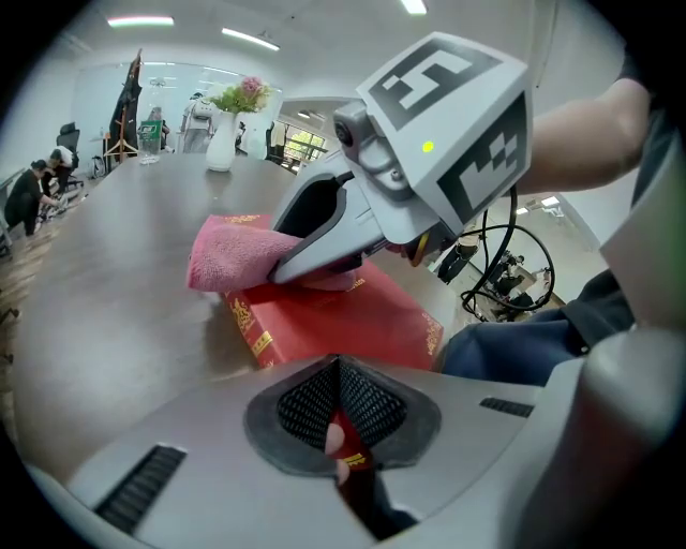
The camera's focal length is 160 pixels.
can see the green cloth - No
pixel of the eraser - Eraser not visible
